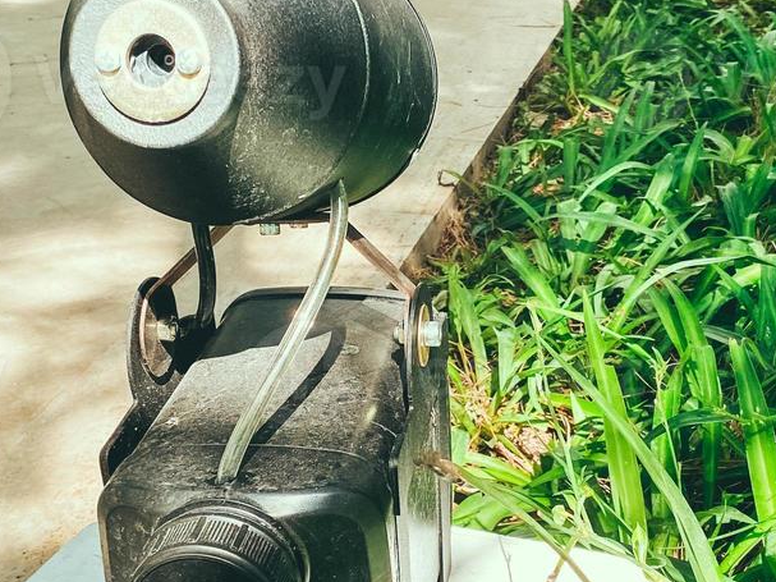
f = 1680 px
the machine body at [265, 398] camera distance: 0.657 metres
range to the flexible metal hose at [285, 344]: 0.657 metres
